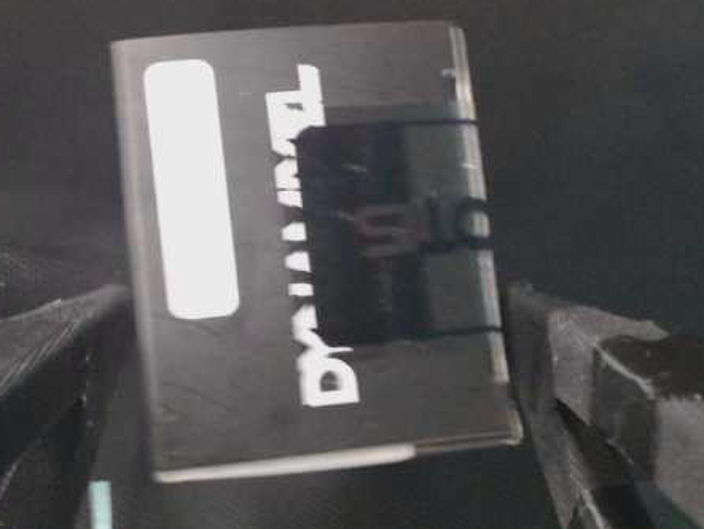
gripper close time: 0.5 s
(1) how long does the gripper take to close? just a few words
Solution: 0.5 s
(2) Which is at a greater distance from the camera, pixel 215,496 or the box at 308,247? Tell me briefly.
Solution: Pixel 215,496, I'd say.
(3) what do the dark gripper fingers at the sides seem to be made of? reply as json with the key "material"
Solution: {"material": "plastic"}
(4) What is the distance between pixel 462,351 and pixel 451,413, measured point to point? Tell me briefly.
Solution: Best guess: 0.8cm.
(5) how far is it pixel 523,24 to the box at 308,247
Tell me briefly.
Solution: Estimated: 9.7cm.
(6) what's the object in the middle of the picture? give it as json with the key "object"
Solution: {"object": "box"}
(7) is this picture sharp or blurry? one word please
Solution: blurry
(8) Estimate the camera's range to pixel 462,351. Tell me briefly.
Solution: About 13.8cm from the camera.
